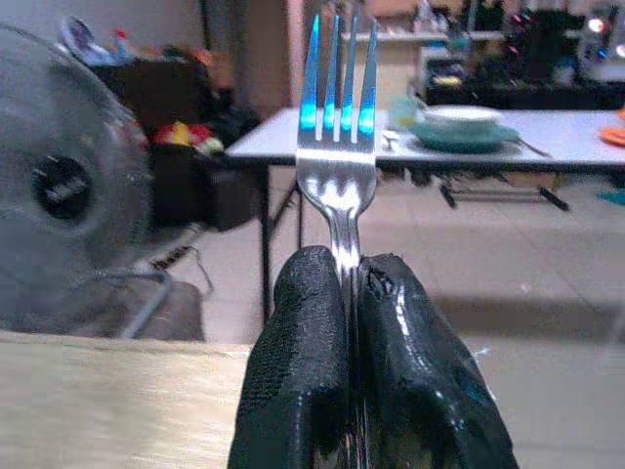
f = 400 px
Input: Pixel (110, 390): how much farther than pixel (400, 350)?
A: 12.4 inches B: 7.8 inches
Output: B: 7.8 inches
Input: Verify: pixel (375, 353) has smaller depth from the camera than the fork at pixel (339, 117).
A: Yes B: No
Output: A: Yes
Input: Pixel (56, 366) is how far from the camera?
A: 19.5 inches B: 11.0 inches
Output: B: 11.0 inches
